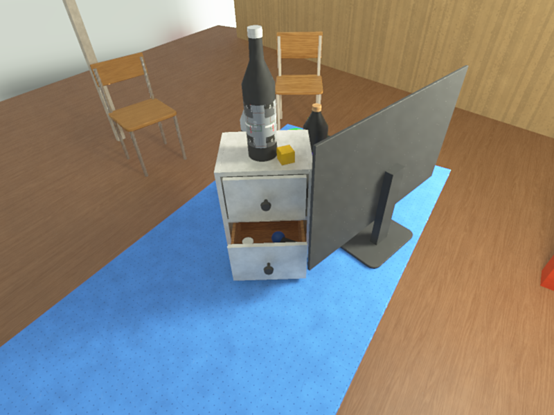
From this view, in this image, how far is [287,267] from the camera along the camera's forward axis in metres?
0.933

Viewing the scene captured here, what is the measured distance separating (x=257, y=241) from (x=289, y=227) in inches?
4.52

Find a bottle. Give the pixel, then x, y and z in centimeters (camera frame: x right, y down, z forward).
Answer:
[259,102], at (-3.9, -23.5, 75.6)

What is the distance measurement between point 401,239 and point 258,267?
47.0 cm

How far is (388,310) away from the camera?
6.217ft

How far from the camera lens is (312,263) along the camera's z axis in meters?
0.874

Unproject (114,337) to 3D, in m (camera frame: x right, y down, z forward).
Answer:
(-0.414, 0.331, 0.865)

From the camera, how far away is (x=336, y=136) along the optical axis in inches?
26.25

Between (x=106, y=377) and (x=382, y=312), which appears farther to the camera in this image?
(x=382, y=312)

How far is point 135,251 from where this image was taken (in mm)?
1084

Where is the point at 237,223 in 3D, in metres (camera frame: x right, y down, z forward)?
(-0.118, 0.049, 1.029)

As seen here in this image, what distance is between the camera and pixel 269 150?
33.26 inches

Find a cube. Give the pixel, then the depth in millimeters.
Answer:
[285, 155], 827 millimeters

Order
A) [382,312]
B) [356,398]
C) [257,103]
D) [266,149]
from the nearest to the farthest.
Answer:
1. [257,103]
2. [266,149]
3. [382,312]
4. [356,398]

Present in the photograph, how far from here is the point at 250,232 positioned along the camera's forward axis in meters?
1.111

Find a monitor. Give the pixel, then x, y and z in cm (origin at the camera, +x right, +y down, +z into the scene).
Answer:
(375, 172), at (25.1, -8.9, 86.4)

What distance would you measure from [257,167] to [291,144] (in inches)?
5.46

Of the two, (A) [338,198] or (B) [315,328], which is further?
(B) [315,328]

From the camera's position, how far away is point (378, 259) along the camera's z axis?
101.6cm

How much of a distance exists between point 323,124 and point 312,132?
0.142 feet
